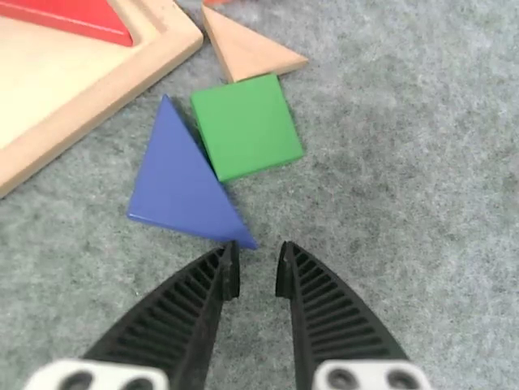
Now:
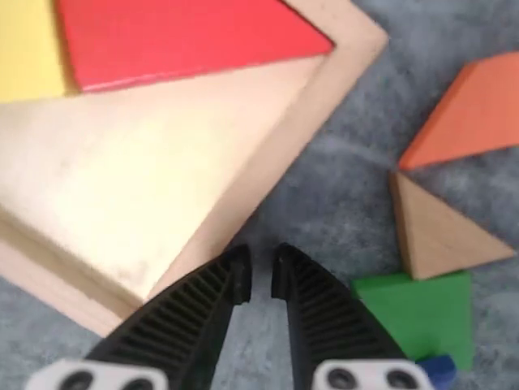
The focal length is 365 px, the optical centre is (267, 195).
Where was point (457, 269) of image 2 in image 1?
[264, 71]
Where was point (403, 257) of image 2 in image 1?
[225, 78]
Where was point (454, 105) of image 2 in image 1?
out of view
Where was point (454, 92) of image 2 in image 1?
out of view
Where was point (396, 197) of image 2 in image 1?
[206, 25]
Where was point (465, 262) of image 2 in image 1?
[269, 65]
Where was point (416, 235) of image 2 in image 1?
[225, 46]
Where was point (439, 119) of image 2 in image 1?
out of view
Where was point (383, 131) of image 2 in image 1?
out of view
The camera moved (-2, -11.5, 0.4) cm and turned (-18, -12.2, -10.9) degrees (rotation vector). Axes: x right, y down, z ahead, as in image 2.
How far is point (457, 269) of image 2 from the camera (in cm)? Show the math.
In image 1: (264, 71)
Lens distortion: small
With the camera's turn undone = (264, 71) rotated by (18, 12.2, 10.9) degrees = (391, -74)
Parallax in y = -74 - 269 = -343 px
Pixels from centre = -74 - 195 = -269 px
Depth = (focal length · move down - pixels from centre · move ahead) / parallax = (365 · (-11.5) - (-269) · 0.4) / (-343) = (-4197.5 - (-107.6)) / (-343) = -4089.9 / (-343) = 11.9 cm
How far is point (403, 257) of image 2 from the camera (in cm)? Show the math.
In image 1: (225, 78)
Lens distortion: small
With the camera's turn undone = (225, 78) rotated by (18, 12.2, 10.9) degrees = (342, -68)
Parallax in y = -68 - 257 = -325 px
Pixels from centre = -68 - 195 = -263 px
Depth = (focal length · move down - pixels from centre · move ahead) / parallax = (365 · (-11.5) - (-263) · 0.4) / (-325) = (-4197.5 - (-105.2)) / (-325) = -4092.3 / (-325) = 12.6 cm
